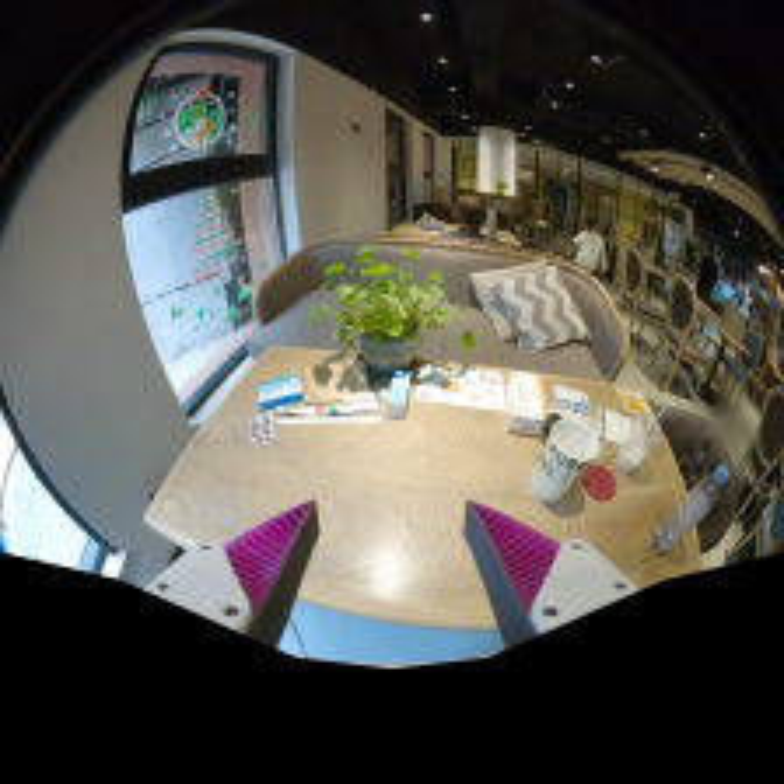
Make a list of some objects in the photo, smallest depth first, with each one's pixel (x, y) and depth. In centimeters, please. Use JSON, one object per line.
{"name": "clear plastic cup", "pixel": [645, 435], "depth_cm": 44.3}
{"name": "white paper cup", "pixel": [572, 446], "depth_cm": 45.4}
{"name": "red round coaster", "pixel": [596, 481], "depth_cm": 49.3}
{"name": "pill blister pack", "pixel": [260, 428], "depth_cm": 62.0}
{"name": "green potted plant", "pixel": [383, 306], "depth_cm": 63.7}
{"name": "blue and white box", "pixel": [281, 390], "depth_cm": 67.5}
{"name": "blue and white box", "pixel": [400, 379], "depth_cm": 68.5}
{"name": "chevron patterned pillow", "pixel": [540, 309], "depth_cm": 126.9}
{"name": "chevron patterned pillow", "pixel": [484, 281], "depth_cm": 141.8}
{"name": "gray sofa", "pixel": [285, 302], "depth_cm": 156.7}
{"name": "wooden chair", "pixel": [635, 299], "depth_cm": 217.9}

